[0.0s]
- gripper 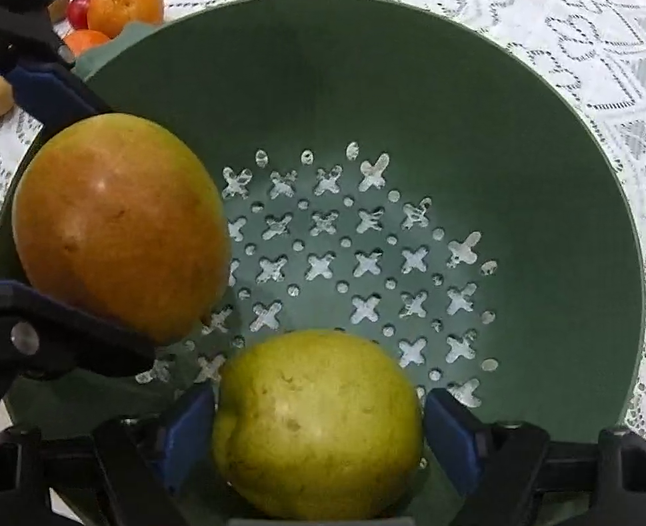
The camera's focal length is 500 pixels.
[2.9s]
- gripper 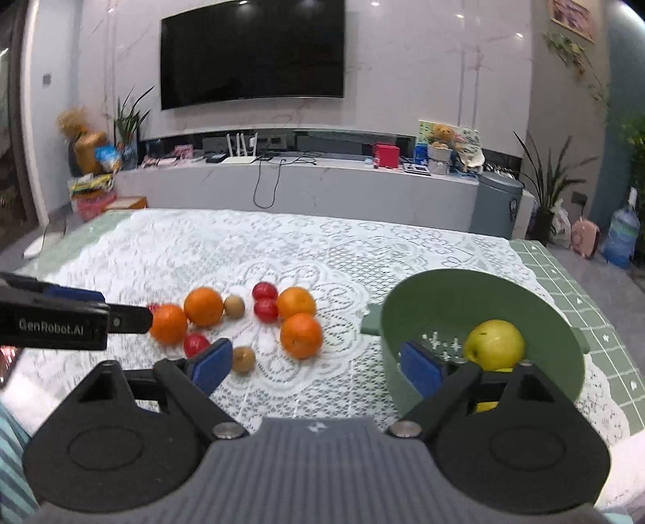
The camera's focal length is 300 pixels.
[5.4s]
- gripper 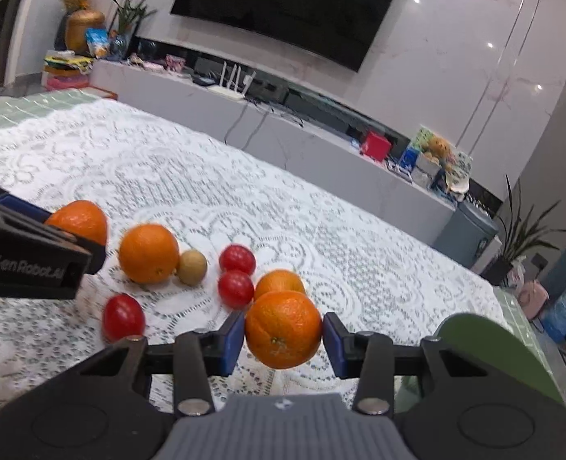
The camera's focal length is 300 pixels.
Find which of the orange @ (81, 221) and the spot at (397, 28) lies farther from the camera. The spot at (397, 28).
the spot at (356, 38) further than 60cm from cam Yes.
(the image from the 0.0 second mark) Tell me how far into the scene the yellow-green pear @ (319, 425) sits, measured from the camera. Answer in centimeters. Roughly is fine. 11cm.
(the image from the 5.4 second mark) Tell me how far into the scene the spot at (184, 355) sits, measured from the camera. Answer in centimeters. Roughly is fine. 8cm.
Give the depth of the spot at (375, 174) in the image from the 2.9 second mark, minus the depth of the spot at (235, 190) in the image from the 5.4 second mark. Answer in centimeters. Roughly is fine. 112cm.
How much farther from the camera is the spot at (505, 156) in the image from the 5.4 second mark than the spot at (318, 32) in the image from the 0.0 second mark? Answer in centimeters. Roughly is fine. 128cm.
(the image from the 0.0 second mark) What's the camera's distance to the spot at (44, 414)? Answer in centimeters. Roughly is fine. 12cm.
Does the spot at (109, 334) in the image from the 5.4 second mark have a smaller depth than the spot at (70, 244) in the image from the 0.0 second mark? No.
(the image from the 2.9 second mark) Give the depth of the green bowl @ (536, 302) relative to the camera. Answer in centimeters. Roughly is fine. 25cm.
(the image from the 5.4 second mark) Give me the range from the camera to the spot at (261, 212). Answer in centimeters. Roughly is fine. 38cm.
